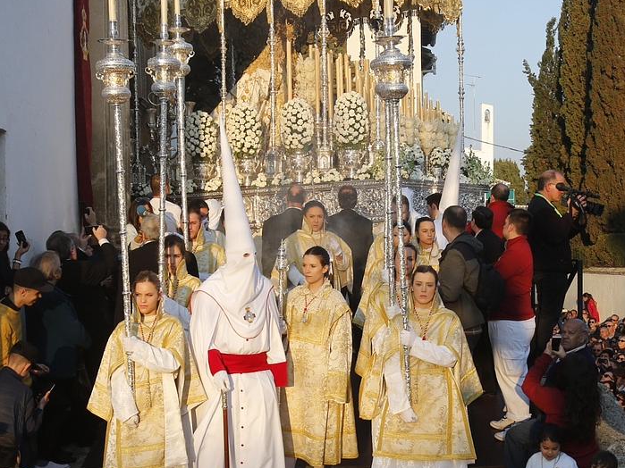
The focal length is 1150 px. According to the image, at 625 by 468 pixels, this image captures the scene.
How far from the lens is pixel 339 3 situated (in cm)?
1640

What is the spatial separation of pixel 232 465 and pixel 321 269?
1461mm

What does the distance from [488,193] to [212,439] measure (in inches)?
395

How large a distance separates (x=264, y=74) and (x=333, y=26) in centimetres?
141

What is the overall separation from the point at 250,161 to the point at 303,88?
1650mm

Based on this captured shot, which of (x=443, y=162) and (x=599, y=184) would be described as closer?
(x=443, y=162)

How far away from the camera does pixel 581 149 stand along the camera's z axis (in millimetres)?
27033

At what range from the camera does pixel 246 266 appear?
7.32 m

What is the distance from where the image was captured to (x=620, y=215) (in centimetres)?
2660

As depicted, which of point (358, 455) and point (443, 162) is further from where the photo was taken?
point (443, 162)

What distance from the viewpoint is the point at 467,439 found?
698cm

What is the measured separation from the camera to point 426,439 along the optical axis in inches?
273

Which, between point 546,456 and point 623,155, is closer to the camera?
point 546,456

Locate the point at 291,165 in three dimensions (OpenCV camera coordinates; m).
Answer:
(-0.28, -0.91, 15.35)

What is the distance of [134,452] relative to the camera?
691 centimetres

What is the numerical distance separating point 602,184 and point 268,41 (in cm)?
1238

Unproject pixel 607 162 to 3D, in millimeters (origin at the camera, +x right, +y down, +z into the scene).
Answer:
(6813, -1664, 26324)

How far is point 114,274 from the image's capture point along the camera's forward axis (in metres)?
9.58

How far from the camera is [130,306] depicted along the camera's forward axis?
22.8 feet

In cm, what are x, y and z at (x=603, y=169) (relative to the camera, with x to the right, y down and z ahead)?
(672, -150, 2637)

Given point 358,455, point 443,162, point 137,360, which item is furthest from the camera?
point 443,162

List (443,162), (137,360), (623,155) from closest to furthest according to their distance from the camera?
(137,360)
(443,162)
(623,155)

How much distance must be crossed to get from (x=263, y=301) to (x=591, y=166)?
20.6 metres
